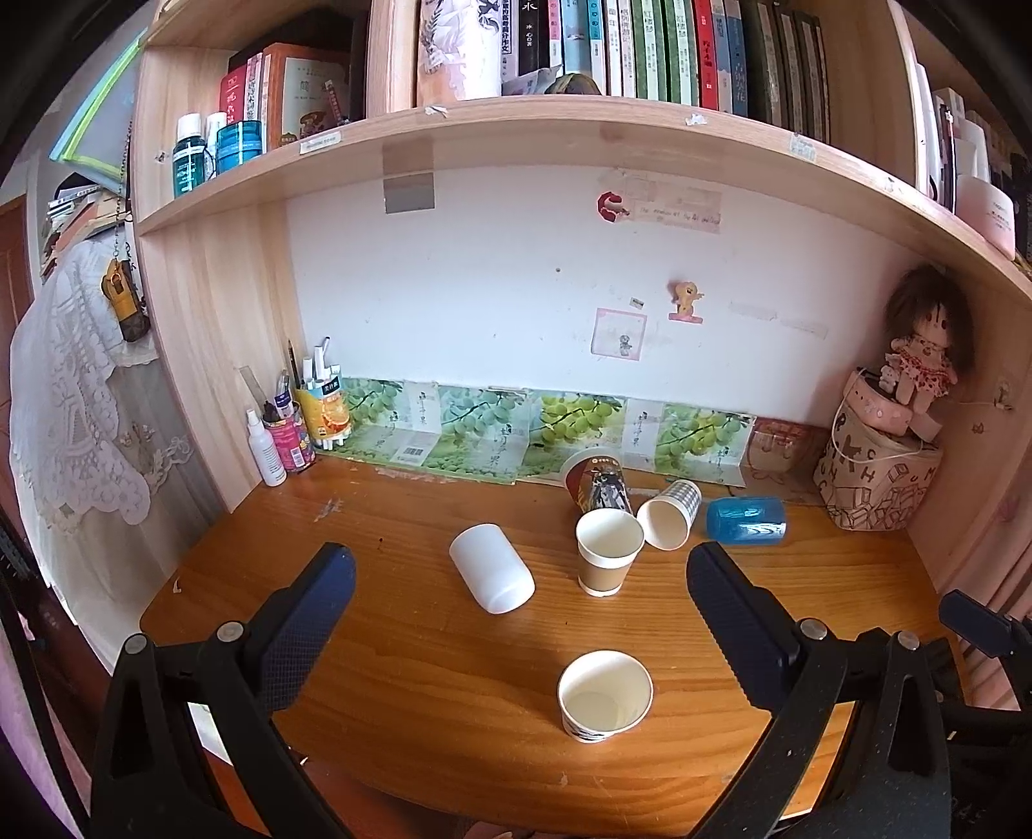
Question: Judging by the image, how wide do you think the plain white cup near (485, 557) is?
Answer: 6.3 cm

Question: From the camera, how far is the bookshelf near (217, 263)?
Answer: 41.2 cm

